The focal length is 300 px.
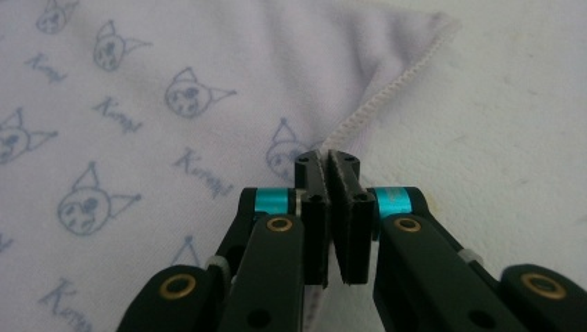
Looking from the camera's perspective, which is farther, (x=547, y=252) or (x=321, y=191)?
(x=547, y=252)

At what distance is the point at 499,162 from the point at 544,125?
3.0cm

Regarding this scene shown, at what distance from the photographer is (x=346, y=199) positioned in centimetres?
7.8

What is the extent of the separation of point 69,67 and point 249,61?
0.301 ft

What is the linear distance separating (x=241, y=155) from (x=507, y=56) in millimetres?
135

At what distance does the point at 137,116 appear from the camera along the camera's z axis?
13.4 cm

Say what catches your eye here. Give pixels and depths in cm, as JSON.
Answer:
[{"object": "towel", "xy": [173, 104], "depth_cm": 13.7}]

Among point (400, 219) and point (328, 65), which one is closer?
point (400, 219)

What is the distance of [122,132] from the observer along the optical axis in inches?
5.14

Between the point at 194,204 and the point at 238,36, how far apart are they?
9.3 centimetres

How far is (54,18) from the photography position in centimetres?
16.9

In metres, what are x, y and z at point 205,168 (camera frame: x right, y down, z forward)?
(-0.035, 0.001, 0.121)

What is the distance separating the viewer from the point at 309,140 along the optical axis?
0.409 feet

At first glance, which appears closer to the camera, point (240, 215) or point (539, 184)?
point (240, 215)

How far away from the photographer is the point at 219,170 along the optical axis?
120 mm

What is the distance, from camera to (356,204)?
0.245 ft

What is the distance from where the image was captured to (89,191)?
4.64 inches

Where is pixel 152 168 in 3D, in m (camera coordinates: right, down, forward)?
(-0.057, 0.001, 0.122)
